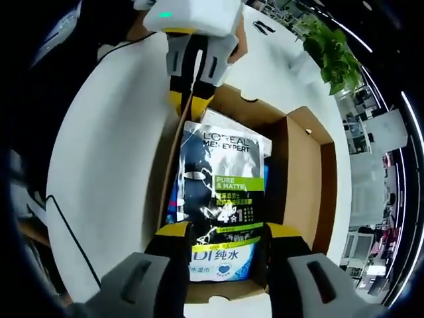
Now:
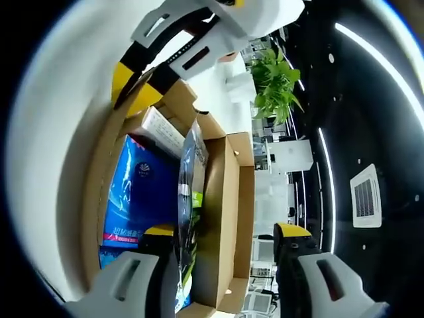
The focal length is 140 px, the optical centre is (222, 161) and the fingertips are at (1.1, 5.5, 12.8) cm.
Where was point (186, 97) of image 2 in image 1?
[233, 93]
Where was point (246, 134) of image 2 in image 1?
[304, 109]
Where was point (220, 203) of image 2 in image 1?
[285, 187]
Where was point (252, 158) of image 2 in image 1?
[329, 135]
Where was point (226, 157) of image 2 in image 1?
[291, 137]
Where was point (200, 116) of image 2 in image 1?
[252, 105]
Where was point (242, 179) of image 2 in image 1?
[323, 160]
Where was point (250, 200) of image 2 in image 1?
[334, 181]
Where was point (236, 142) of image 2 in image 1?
[302, 120]
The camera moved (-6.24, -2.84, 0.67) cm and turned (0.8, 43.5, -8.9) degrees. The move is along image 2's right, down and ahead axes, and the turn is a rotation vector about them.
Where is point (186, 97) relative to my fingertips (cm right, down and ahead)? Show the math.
In image 1: (233, 93)
Lens distortion: too large to triangulate
Estimated depth ≈ 14.7 cm
Right of the camera ≈ -4.1 cm
Down from the camera ≈ -7.6 cm
Offset = (right, down, depth) - fingertips = (-4.1, -7.6, 14.7) - (1.1, 5.5, 12.8) = (-5.2, -13.1, 1.9) cm
If I closed now, would that point be between the fingertips? no
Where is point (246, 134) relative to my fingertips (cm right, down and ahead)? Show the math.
In image 1: (304, 109)
Lens distortion: too large to triangulate
Estimated depth ≈ 23.3 cm
Right of the camera ≈ 4.1 cm
Down from the camera ≈ -4.7 cm
Offset = (right, down, depth) - fingertips = (4.1, -4.7, 23.3) - (1.1, 5.5, 12.8) = (3.0, -10.2, 10.5) cm
If I closed now, would that point be between the fingertips? no
